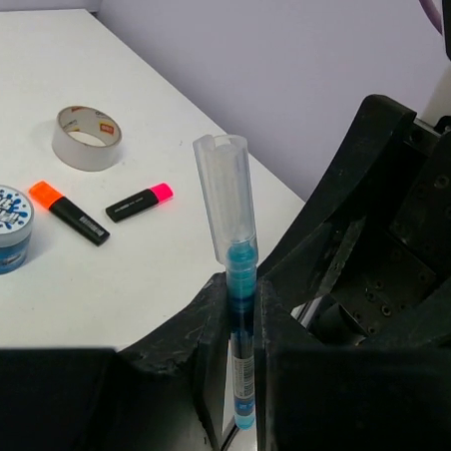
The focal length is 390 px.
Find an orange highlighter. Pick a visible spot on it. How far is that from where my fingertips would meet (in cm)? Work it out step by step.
Where the fingertips would meet: at (242, 286), depth ≈ 14.9 cm
Orange highlighter: at (42, 192), depth ≈ 47.1 cm
Ahead = object depth − fingertip depth = 47.1 − 14.9 = 32.2 cm
Right of the fingertips ≈ -25.6 cm
Down from the fingertips ≈ -7.8 cm
Total distance = √(ahead² + right² + down²) = √(32.2² + (-25.6)² + (-7.8)²) = 41.9 cm
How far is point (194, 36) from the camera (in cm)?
75.4
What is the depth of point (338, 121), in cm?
71.1
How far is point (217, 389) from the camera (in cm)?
10.9
